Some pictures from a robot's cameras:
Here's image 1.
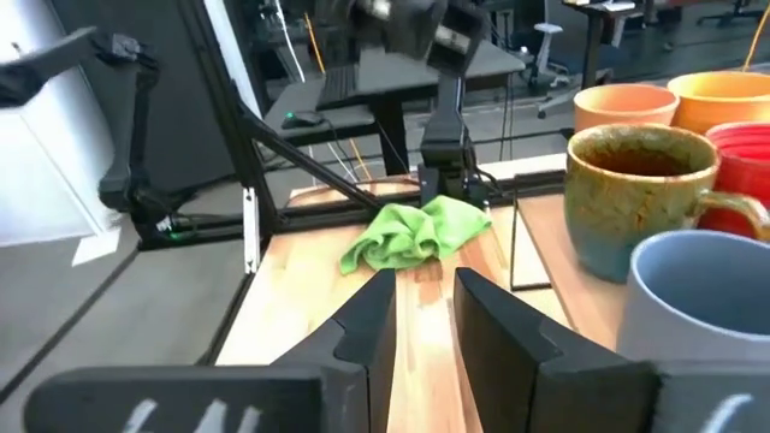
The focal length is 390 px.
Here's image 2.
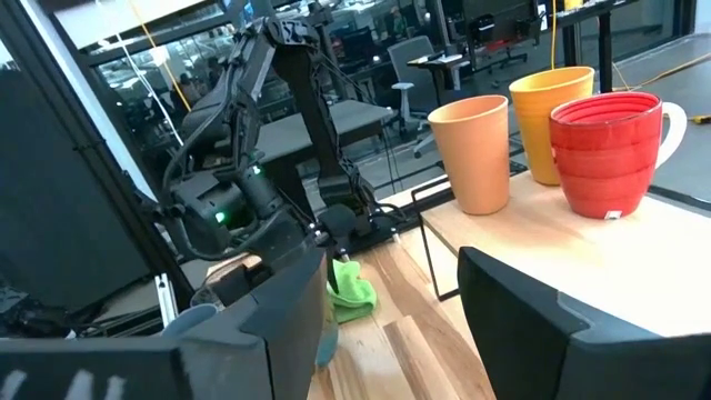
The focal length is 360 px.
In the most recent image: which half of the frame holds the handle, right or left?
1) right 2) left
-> 1)
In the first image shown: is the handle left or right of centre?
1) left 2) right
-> 2)
